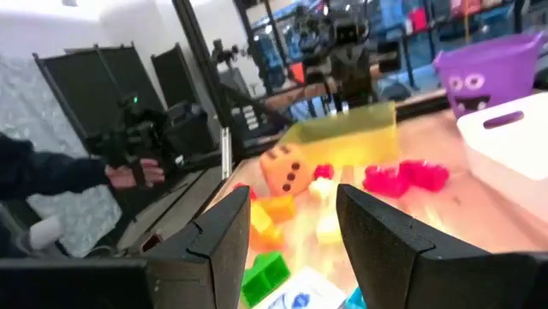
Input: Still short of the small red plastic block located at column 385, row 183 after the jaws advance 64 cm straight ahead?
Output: Nope
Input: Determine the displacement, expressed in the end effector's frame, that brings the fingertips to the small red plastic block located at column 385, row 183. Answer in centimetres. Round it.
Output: Right by 16 cm / down by 13 cm / forward by 28 cm
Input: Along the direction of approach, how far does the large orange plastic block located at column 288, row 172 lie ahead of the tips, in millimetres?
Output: 367 mm
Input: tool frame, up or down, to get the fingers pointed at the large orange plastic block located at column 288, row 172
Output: Down
